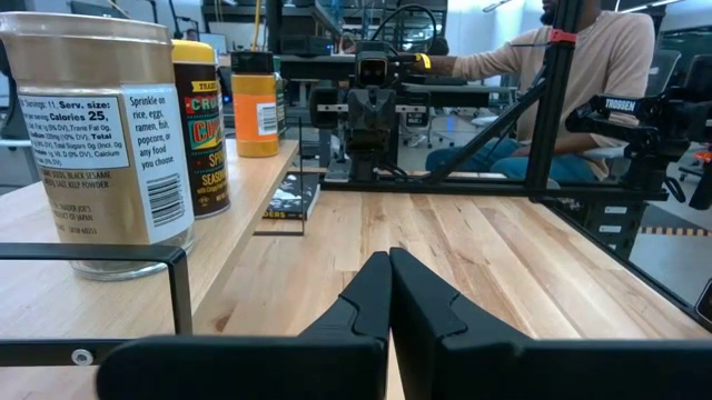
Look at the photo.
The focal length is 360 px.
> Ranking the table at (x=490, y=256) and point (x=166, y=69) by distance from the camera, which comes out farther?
the table at (x=490, y=256)
